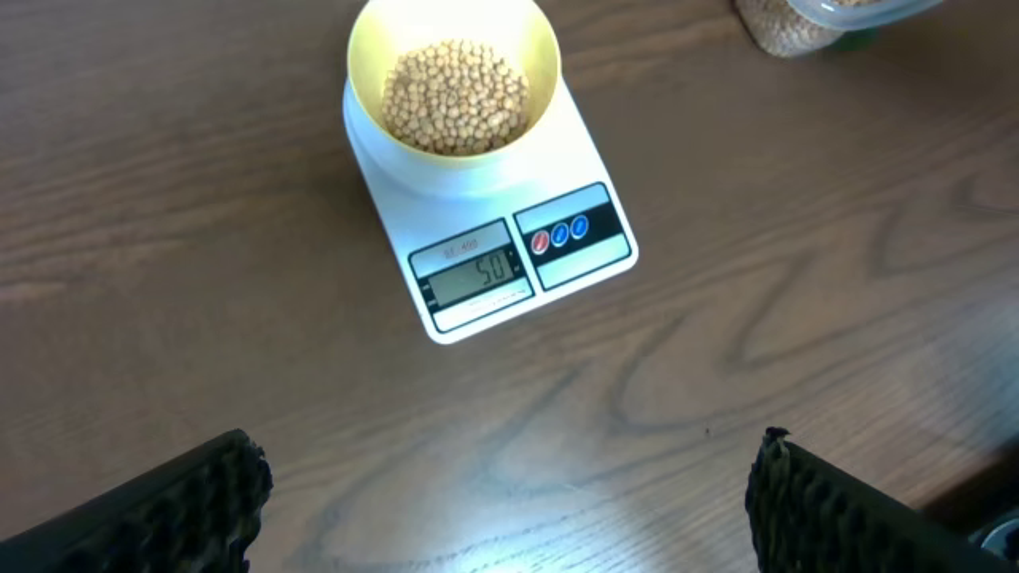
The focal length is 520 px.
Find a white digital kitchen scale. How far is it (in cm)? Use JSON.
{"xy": [507, 229], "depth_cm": 33.6}
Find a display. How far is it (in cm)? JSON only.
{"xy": [486, 271], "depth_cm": 33.1}
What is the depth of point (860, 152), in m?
0.401
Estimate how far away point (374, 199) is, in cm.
32.5
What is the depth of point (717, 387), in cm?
35.4
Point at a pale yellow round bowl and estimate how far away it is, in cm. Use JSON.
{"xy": [529, 42], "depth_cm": 31.3}
